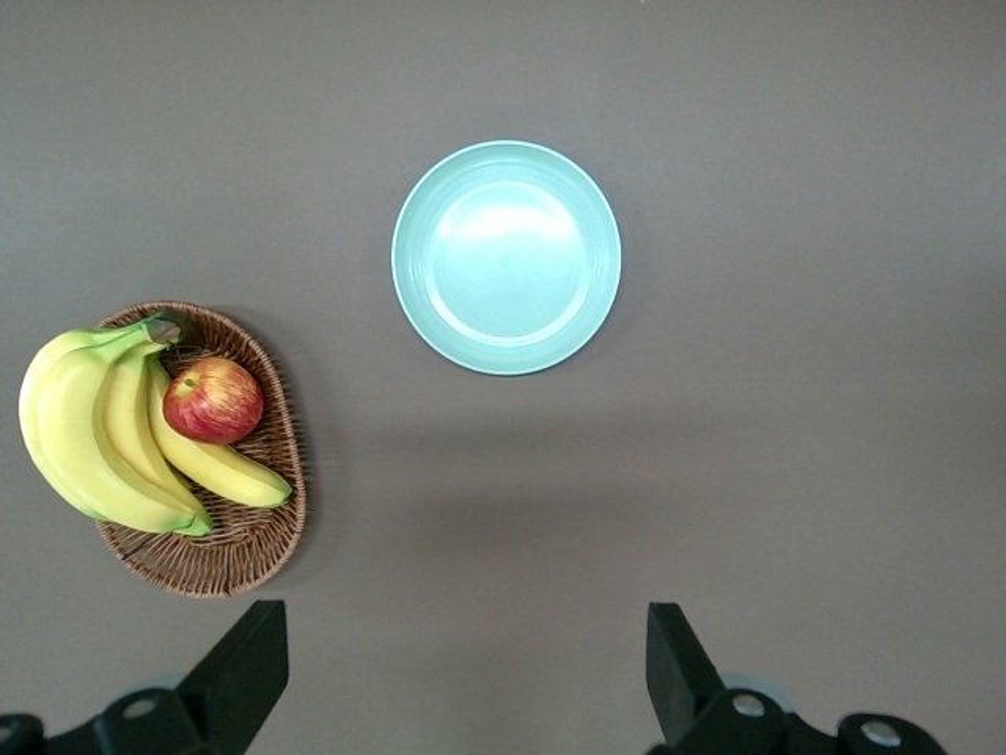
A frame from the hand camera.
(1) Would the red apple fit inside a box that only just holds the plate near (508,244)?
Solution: Yes
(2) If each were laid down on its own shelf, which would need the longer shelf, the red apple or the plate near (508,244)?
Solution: The plate
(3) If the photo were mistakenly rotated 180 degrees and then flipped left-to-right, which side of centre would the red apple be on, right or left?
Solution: Left
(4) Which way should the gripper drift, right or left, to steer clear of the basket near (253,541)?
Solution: Right
